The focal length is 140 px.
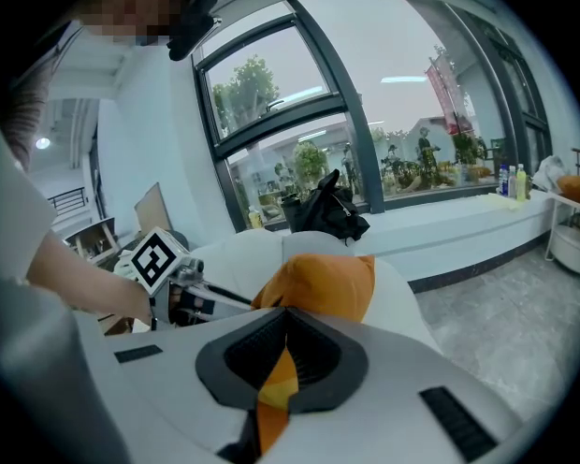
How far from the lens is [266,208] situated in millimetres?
1010

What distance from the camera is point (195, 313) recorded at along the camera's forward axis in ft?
0.461

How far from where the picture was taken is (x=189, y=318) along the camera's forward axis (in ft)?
0.463

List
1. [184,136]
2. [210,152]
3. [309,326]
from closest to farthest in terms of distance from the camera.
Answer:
[309,326], [184,136], [210,152]

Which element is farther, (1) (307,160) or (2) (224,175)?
(2) (224,175)

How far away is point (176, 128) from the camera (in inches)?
22.83

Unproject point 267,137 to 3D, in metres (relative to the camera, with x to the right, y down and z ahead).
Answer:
(-0.145, -0.614, 0.812)

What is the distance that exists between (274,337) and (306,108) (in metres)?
0.952

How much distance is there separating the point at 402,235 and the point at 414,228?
58mm

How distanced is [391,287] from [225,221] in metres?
0.945

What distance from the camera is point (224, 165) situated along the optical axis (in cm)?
91.9

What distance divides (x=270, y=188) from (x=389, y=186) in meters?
0.757

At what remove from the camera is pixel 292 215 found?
63.3cm

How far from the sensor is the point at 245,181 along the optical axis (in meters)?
0.974

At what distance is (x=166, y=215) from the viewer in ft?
2.626

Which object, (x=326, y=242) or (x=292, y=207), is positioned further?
(x=292, y=207)

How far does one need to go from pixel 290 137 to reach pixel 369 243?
2.496ft

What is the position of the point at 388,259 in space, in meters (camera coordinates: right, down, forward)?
(0.427, 0.116, 0.532)

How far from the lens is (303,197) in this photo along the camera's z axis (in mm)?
914

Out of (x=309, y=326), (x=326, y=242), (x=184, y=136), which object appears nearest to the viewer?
(x=309, y=326)

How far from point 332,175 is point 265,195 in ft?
1.777

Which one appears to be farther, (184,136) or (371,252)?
(184,136)

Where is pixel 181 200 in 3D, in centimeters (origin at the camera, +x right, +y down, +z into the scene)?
(-65.6, -19.5, 71.8)
